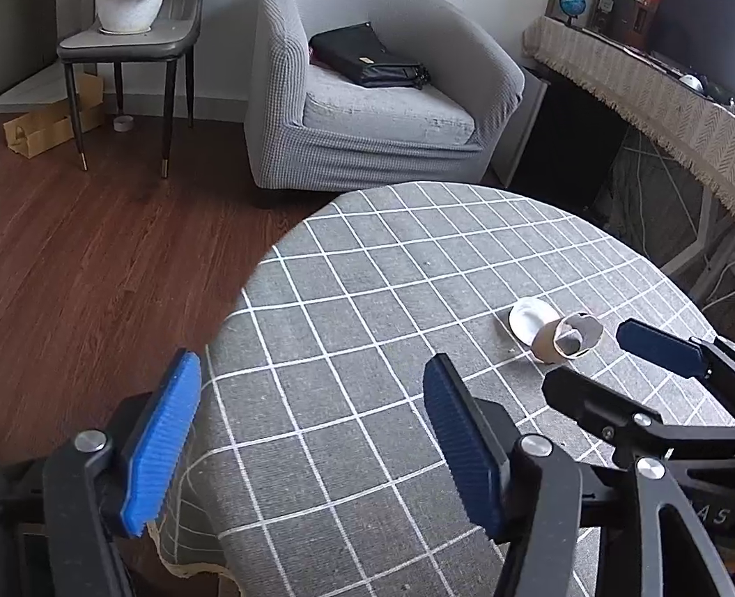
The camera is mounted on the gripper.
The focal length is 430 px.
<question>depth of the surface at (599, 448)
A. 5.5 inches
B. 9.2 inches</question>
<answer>B.</answer>
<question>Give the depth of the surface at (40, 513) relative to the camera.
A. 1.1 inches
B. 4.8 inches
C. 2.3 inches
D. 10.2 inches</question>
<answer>C.</answer>
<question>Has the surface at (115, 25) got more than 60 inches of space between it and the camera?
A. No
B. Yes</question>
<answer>A.</answer>
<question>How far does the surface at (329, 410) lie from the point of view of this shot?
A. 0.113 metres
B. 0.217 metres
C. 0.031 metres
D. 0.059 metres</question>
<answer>B.</answer>
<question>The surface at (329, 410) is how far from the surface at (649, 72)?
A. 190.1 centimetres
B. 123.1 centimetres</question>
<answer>B.</answer>
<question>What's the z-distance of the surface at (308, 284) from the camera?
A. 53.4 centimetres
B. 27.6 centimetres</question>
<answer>B.</answer>
